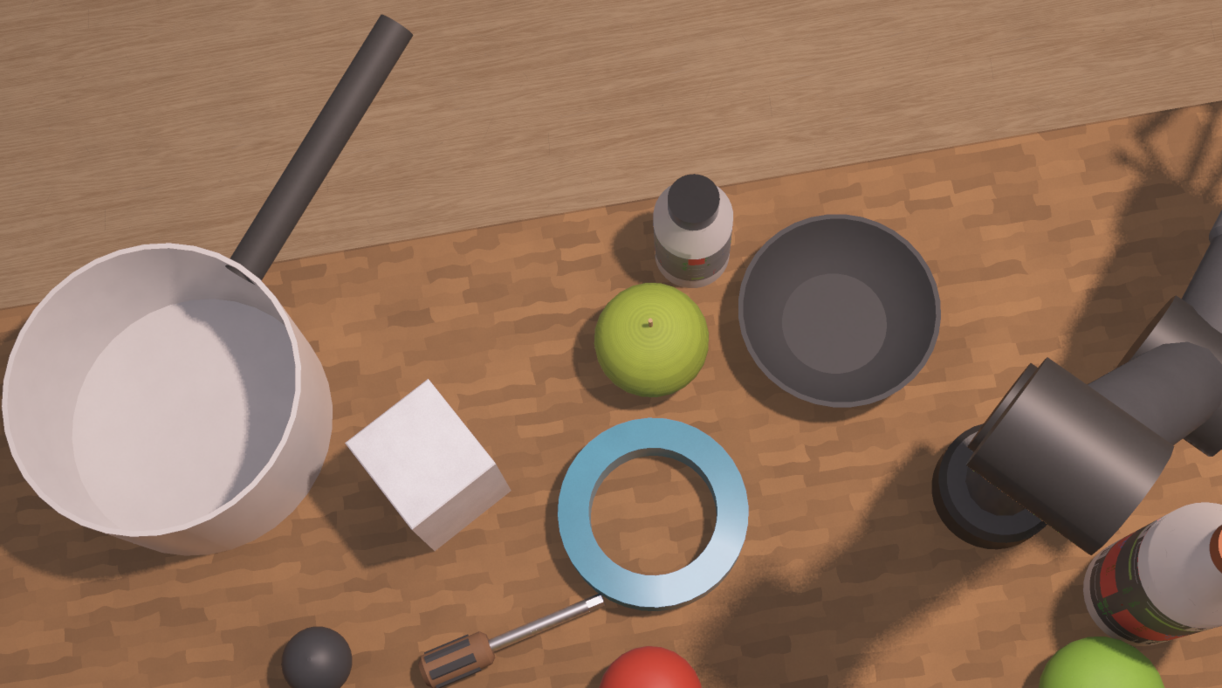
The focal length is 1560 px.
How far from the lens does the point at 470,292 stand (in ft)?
3.23

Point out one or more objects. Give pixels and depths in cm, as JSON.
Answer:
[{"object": "bottle", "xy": [692, 231], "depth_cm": 90.2}, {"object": "bowl", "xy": [839, 310], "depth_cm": 96.6}]

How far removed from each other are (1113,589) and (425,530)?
38.3 centimetres

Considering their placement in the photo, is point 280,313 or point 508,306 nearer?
point 280,313

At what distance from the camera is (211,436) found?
3.153 ft

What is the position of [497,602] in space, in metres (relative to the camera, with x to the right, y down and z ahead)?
(-0.068, 0.155, 0.931)

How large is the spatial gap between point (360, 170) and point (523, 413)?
2.833ft

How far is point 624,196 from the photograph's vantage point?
1738 millimetres

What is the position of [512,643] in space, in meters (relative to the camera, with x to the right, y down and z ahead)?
(-0.058, 0.176, 0.913)

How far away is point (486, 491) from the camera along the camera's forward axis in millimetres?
904

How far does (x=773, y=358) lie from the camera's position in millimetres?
948

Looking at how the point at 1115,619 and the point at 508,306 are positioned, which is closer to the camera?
the point at 1115,619

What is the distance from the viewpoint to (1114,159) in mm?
990

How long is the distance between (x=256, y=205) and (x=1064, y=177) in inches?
40.51

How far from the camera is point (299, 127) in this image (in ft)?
5.83

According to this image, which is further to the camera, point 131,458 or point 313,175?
point 131,458

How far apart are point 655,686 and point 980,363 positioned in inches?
11.27

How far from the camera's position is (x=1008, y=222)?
0.98m
